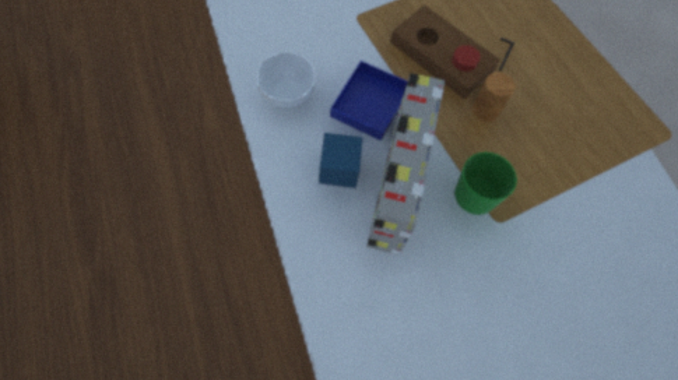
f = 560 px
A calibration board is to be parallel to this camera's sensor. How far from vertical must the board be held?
66°

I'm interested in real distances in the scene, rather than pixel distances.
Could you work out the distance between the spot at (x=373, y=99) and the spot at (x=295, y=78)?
0.119 meters

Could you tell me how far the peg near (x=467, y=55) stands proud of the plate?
0.015 meters

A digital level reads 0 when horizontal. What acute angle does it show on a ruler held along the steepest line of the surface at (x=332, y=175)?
89°

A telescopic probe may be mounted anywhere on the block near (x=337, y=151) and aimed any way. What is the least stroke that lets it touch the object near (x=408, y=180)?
0.031 meters

